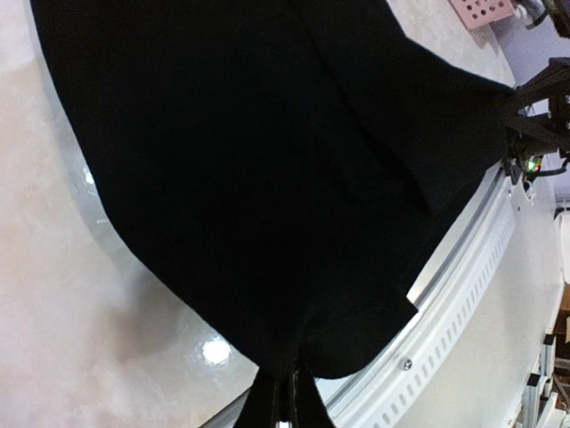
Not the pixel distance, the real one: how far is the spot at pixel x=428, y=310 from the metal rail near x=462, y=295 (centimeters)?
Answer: 6.1 cm.
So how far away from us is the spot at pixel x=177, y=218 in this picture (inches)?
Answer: 5.3 in.
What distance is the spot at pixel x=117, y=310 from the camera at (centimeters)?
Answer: 12.4 cm.
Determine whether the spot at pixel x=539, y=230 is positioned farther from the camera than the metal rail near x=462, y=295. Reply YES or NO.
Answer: YES.
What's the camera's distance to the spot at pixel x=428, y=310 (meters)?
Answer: 0.227 m.
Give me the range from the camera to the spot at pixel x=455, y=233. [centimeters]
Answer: 25.4 cm.
